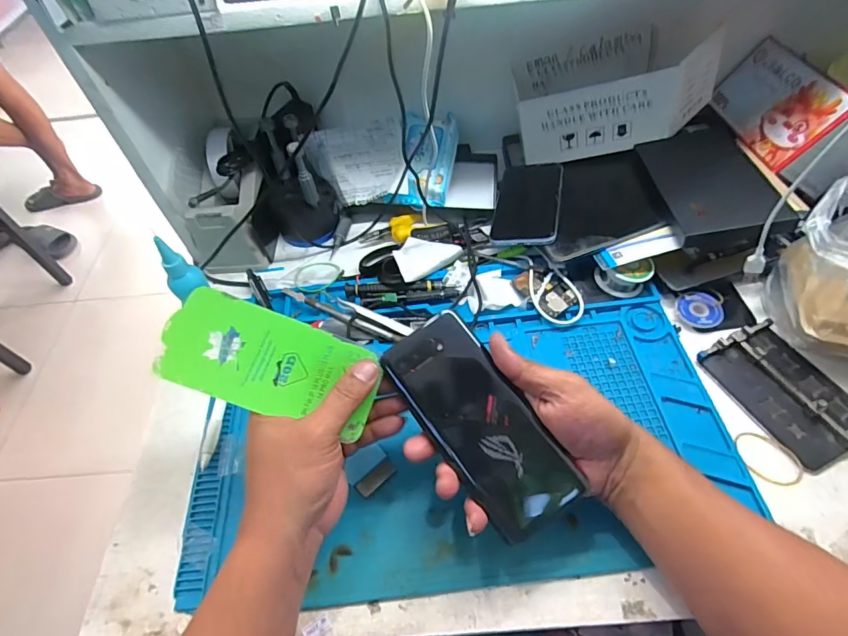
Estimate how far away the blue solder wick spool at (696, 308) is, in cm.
48.0
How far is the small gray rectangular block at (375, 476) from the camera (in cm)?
40.3
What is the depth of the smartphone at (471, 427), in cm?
34.4
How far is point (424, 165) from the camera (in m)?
0.57
